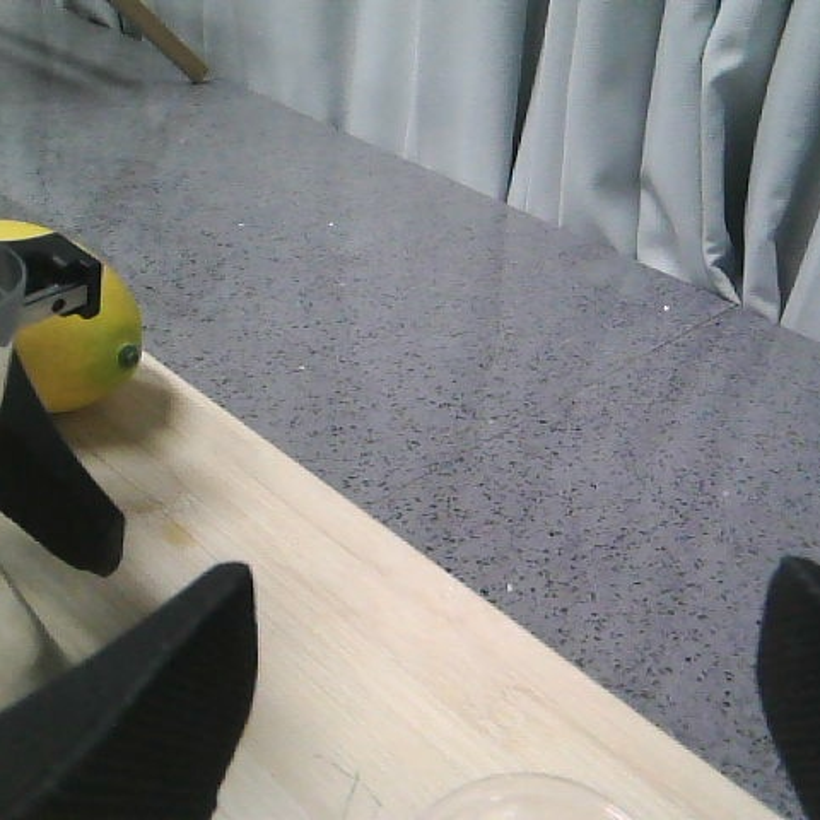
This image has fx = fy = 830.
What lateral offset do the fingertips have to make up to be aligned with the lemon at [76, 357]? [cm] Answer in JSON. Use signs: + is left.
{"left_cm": 14.2}
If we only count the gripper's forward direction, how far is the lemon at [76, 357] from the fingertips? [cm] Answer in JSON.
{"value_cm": 16.2}
